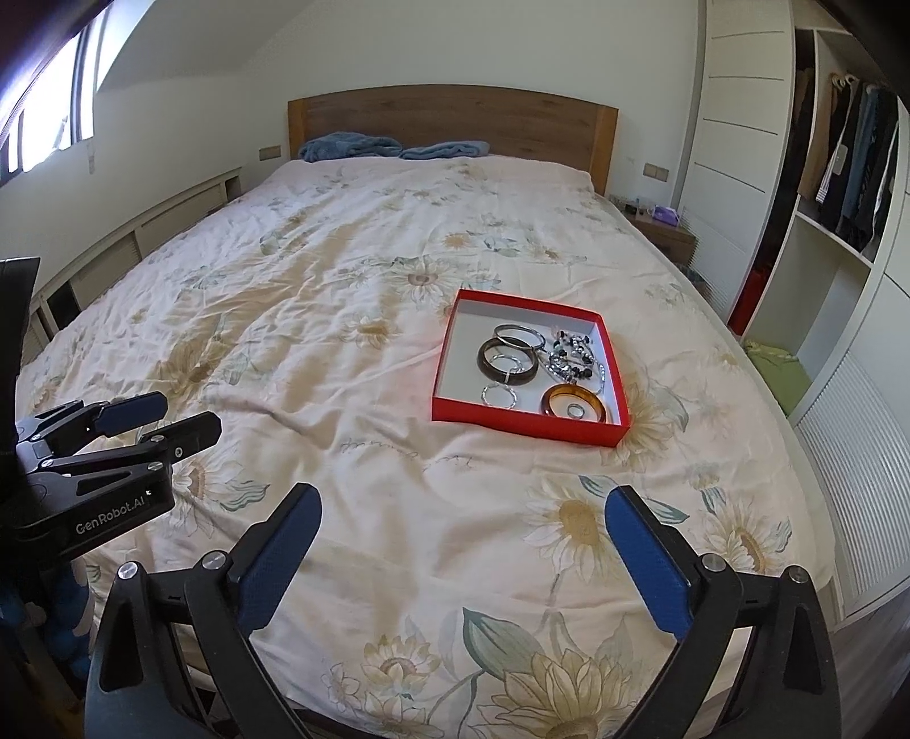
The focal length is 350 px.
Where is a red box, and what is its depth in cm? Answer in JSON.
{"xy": [478, 311], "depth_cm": 48.9}
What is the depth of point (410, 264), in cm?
61.0
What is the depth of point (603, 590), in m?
0.21
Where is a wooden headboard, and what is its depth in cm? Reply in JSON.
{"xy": [522, 124], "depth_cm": 147.2}
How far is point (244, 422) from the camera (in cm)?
32.7
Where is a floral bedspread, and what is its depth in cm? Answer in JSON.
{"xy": [462, 593], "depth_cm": 21.4}
